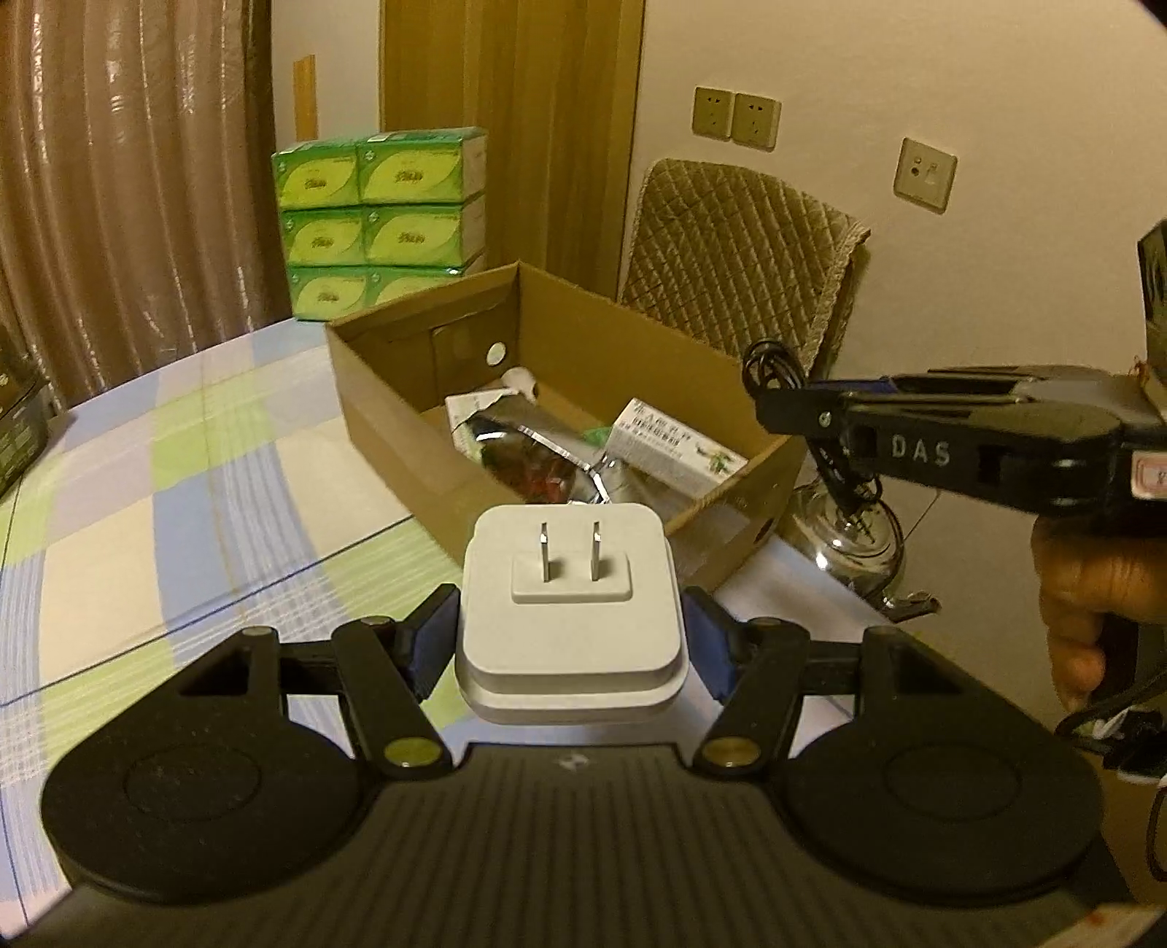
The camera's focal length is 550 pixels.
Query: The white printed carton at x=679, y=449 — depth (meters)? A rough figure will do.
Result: It's about 0.40m away.
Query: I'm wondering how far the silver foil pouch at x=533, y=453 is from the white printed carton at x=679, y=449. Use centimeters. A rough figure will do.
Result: 11cm or so.
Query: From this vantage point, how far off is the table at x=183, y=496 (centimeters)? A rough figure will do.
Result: It's roughly 42cm from the lens.
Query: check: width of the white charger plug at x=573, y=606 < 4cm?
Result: no
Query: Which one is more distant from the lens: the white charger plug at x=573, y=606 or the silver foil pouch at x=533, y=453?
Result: It would be the silver foil pouch.
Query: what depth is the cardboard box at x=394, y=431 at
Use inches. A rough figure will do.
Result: The cardboard box at x=394, y=431 sits about 14in away.
